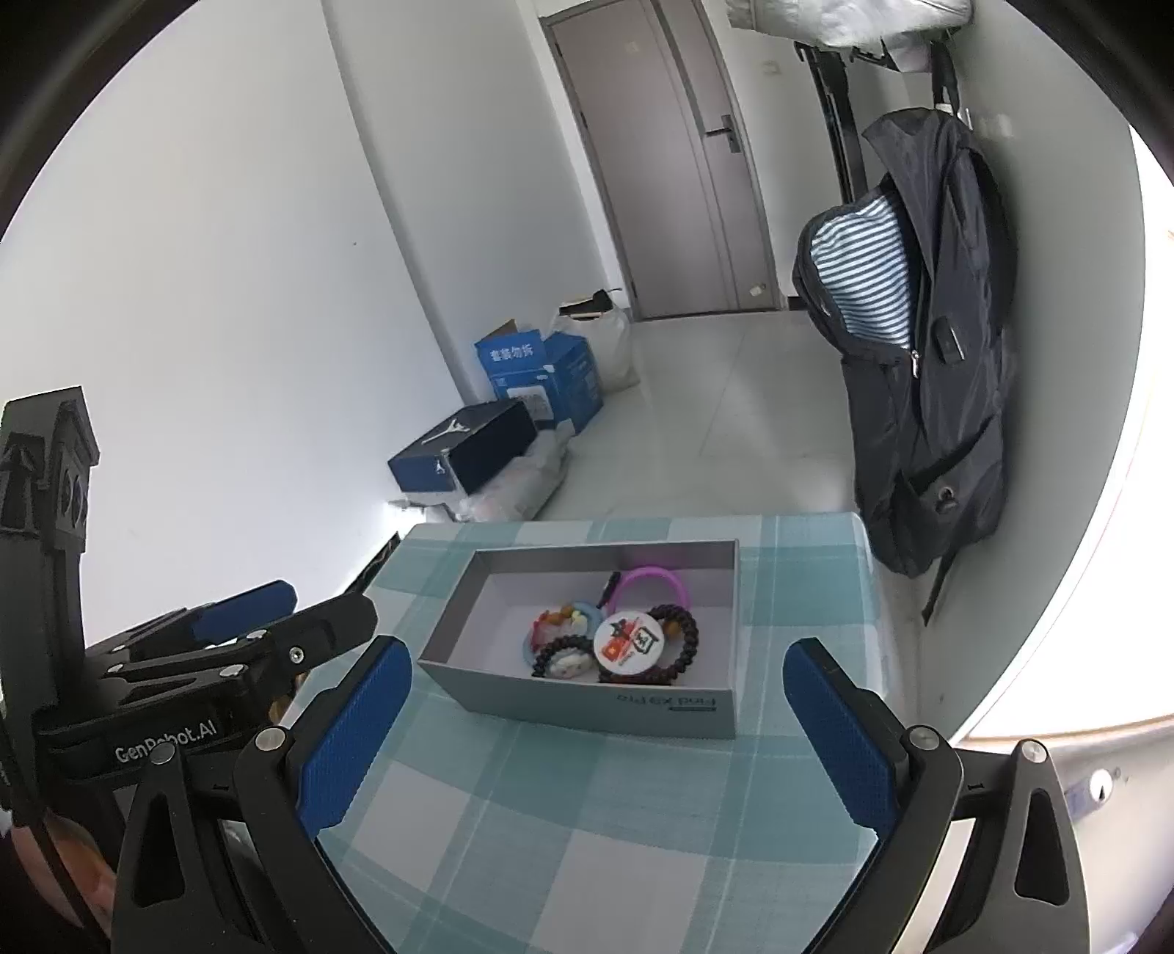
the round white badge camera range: 10.2 inches
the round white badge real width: 1.6 inches
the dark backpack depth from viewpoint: 11.4 inches
